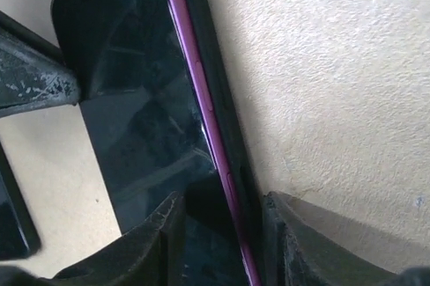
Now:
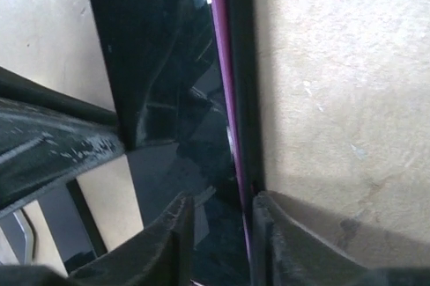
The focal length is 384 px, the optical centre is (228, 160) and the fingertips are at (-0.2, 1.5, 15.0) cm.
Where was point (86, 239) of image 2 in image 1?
[2, 189]
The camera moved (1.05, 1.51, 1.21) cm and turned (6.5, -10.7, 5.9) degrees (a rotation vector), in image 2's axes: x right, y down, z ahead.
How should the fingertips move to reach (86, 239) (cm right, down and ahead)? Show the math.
Same point in image 1: (2, 189)
Lens distortion: small
Corrected for the turn = (2, 189) rotated by (-6.5, 10.7, -5.9) degrees = (93, 247)
Parallax in y = 247 - 239 = 8 px, too small to triangulate
Depth by eye ≈ 27.4 cm
Right of the camera = (x - centre x) · depth / focal length = (86 - 228) · 27.4 / 384 = -10.1 cm
Down from the camera = (y - centre y) · depth / focal length = (239 - 160) · 27.4 / 384 = 5.6 cm
From the fingertips = (right, down, depth) - fingertips = (-10.1, 5.6, 27.4) - (-0.2, 1.5, 15.0) = (-9.9, 4.1, 12.4) cm
Between the fingers? no
